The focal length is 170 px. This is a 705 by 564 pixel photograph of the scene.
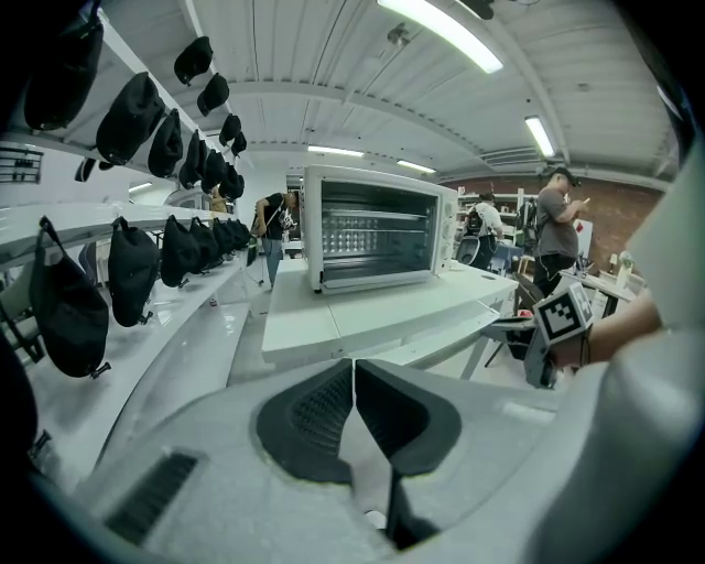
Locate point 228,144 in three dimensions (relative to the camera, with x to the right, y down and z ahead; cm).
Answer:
(-96.5, -104.8, 90.3)

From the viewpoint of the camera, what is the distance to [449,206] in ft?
1.333

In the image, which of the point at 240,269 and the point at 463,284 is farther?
the point at 240,269

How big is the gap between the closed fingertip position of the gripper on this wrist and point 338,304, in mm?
216

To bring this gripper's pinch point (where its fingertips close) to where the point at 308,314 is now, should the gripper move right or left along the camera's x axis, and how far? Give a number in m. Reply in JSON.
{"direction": "left", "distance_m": 0.086}

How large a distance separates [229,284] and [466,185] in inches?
224.93

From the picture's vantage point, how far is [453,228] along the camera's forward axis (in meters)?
0.437

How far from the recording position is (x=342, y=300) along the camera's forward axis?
34.0cm

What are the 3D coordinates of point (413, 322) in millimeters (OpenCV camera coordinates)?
(105, 75, 272)

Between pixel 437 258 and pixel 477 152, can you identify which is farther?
pixel 477 152

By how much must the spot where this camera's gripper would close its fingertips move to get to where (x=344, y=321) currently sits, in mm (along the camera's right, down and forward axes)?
(-21, 16, 159)

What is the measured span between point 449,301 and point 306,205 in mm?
361

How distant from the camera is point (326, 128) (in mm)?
2642

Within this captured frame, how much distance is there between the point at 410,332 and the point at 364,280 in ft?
0.525

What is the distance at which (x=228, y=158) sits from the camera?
1.079m

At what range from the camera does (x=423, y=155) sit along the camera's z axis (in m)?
3.664

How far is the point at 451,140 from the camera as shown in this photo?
2.415m

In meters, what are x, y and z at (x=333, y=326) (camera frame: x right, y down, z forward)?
(-0.030, 0.075, 0.253)

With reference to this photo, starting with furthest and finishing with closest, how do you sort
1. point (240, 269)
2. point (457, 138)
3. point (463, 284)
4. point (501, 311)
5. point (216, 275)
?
point (457, 138) > point (240, 269) > point (216, 275) > point (501, 311) > point (463, 284)

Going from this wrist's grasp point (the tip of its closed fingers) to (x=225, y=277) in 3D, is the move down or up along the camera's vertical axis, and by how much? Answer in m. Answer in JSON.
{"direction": "up", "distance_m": 0.066}

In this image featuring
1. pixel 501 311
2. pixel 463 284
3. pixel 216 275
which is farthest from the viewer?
pixel 216 275

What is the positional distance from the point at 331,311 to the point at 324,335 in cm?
7.0

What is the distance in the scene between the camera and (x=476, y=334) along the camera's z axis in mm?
258

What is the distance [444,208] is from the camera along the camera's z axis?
0.408 metres

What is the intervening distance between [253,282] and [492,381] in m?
3.230

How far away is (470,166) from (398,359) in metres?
5.746
